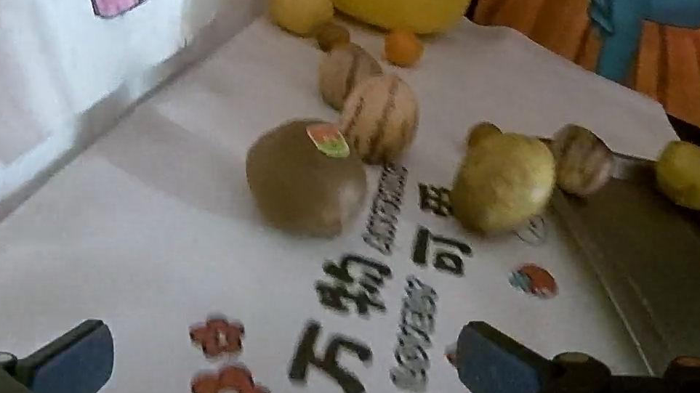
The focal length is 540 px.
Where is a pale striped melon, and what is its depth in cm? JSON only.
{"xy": [379, 119], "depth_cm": 31.8}
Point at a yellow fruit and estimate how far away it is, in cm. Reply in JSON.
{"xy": [689, 178], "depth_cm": 34.0}
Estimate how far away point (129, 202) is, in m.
0.267
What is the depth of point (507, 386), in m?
0.104
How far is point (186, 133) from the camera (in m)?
0.329
